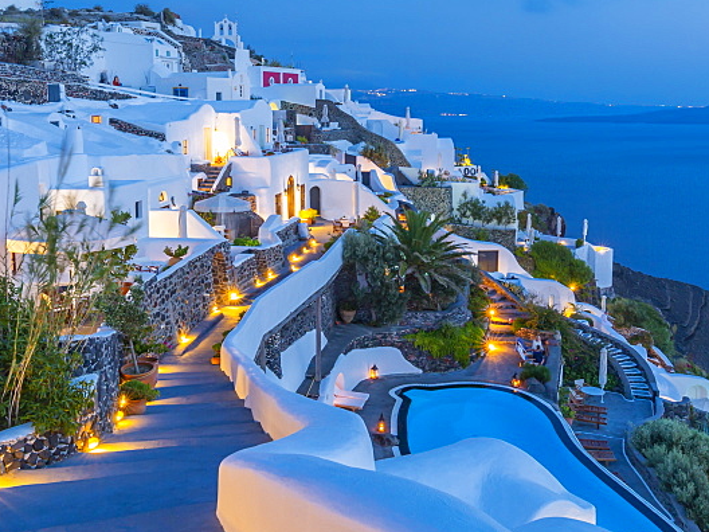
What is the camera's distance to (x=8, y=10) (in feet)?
141

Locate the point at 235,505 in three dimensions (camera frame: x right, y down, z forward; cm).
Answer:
(-62, 125, 418)

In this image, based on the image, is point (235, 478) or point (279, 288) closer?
point (235, 478)

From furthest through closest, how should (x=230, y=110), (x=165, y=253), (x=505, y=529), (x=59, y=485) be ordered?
(x=230, y=110), (x=165, y=253), (x=59, y=485), (x=505, y=529)

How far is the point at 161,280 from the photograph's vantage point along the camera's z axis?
498 inches

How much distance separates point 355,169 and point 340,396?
16569mm

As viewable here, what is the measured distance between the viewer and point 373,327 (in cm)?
1904

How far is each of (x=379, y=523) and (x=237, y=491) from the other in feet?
4.46

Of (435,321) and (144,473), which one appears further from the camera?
(435,321)

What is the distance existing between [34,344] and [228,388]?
151 inches

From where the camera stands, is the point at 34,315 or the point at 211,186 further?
the point at 211,186

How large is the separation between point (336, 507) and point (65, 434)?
4056 mm

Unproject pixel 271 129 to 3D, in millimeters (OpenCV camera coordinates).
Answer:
(-3444, -5626, 33318)

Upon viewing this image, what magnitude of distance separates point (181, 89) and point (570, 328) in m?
20.9

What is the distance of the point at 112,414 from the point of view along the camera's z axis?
7.76 m

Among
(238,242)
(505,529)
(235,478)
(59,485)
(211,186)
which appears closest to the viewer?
(505,529)

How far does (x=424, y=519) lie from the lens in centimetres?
295

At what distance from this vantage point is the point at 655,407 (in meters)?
19.2

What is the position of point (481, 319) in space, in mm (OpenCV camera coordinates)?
(3287, 1398, 21742)

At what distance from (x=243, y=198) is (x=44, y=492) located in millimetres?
17721

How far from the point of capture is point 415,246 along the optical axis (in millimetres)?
19983

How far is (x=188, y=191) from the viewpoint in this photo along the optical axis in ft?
64.6

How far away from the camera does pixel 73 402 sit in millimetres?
6452
